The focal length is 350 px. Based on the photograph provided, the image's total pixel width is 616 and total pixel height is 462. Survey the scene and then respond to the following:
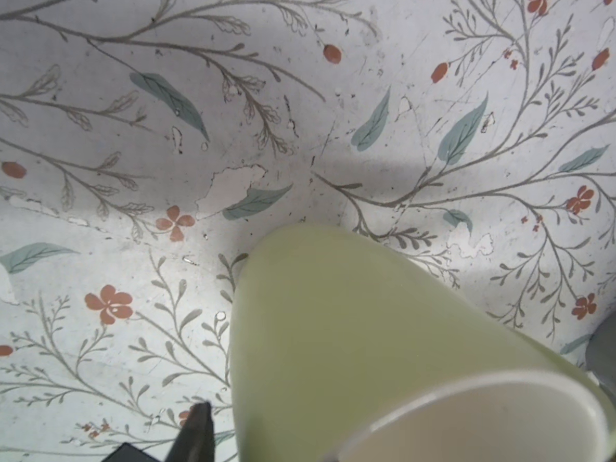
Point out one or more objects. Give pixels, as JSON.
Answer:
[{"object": "pale yellow-green mug", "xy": [350, 346]}]

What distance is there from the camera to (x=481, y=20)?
0.516 feet

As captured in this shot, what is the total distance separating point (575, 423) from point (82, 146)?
164 millimetres

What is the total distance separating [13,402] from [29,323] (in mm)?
43

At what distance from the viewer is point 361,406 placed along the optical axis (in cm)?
6.6

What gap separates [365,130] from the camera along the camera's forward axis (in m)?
0.157

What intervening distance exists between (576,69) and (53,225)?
0.790 ft

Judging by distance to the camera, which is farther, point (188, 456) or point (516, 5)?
point (516, 5)

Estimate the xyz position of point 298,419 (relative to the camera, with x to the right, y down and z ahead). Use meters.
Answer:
(-0.003, 0.035, 0.070)

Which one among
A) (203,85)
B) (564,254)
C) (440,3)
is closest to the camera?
(203,85)

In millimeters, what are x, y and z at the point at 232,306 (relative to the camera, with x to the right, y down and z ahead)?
(-38, 34, 167)

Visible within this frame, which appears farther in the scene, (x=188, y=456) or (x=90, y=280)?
(x=90, y=280)

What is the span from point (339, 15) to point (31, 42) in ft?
0.365

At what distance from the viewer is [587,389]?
0.081 metres

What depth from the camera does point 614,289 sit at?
9.99 inches

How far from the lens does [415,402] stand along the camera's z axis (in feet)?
0.212

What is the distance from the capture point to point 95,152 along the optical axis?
12.2cm

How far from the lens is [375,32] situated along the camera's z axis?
14.4cm
